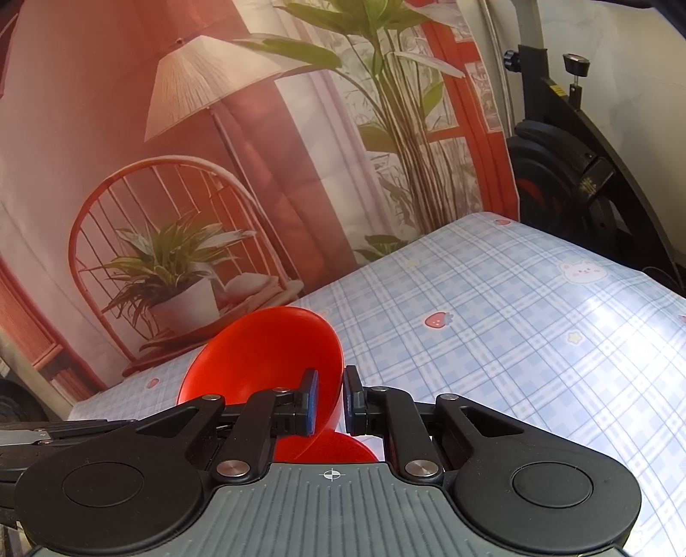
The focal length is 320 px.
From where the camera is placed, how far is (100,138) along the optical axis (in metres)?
0.385

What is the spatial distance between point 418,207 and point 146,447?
59.9 cm

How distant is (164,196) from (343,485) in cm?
54.3

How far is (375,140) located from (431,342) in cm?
37.0

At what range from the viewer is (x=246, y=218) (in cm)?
52.8

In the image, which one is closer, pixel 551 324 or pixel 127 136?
pixel 551 324

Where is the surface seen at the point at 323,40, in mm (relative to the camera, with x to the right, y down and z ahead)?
(-10, -417, 392)

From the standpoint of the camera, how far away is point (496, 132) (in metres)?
0.514

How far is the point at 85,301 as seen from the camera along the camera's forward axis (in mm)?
522

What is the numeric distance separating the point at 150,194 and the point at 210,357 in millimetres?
409

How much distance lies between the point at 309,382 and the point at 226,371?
0.099m

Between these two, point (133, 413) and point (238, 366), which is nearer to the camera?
point (238, 366)

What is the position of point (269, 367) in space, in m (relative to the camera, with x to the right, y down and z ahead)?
(-0.038, 0.044, 0.198)

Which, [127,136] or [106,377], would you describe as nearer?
[127,136]

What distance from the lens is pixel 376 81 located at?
17.39 inches

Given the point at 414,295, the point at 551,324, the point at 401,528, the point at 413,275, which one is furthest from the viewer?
the point at 413,275

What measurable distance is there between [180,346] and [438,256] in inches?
20.81

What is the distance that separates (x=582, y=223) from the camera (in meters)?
0.502

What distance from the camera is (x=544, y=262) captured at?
12.58 inches

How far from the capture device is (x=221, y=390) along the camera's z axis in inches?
7.56

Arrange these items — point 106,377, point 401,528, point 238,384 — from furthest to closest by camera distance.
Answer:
1. point 106,377
2. point 238,384
3. point 401,528

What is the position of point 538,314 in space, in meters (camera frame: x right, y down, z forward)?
(0.210, 0.015, 0.272)

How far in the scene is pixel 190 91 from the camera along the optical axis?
0.391 m
